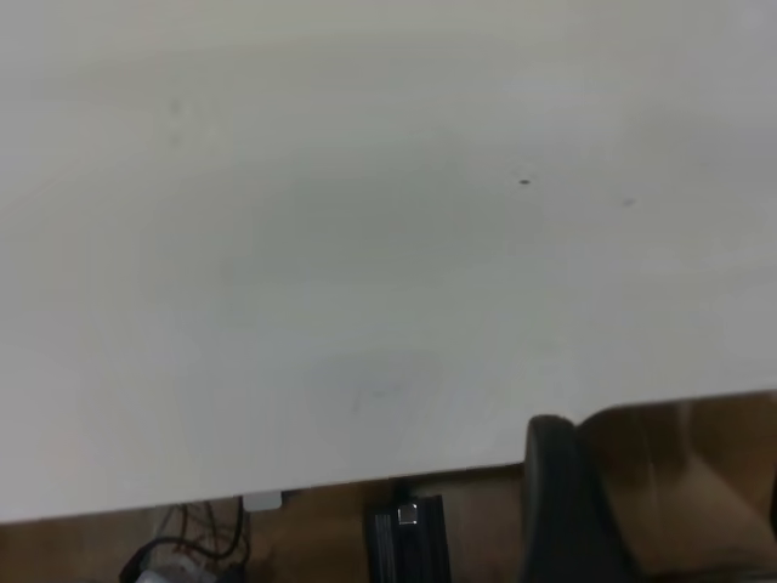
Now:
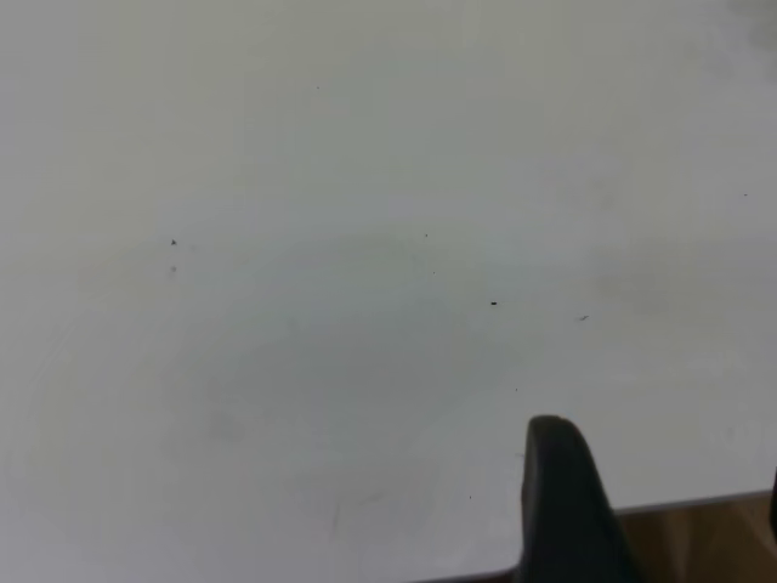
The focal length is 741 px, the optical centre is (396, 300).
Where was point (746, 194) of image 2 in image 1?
out of view
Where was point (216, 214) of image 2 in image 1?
[221, 75]
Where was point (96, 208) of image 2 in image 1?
[89, 66]
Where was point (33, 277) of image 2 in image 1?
[27, 146]
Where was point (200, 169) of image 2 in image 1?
[202, 20]
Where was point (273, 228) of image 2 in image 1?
[285, 93]
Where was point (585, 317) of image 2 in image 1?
[625, 200]
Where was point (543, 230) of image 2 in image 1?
[585, 98]
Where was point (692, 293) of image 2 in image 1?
[744, 173]
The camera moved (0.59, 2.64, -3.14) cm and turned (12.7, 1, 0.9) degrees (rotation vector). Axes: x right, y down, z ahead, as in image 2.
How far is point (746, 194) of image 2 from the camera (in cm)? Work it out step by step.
Match in image 1: out of view, so can't triangulate
Depth by eye ≈ 51.7 cm
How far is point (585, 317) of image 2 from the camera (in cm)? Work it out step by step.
Match in image 1: (625, 200)
Lens distortion: small
With the camera's turn undone = (625, 200) rotated by (-12.7, -1, -0.9) degrees = (609, 362)
Parallax in y = 362 - 317 = 45 px
Pixels from centre = 362 - 300 = 62 px
Depth = (focal length * move down - pixels from centre * move ahead) / parallax = (741 * 2.64 - 62 * (-3.14)) / 45 = (1956.24 - (-194.68)) / 45 = 2150.92 / 45 = 47.8 cm
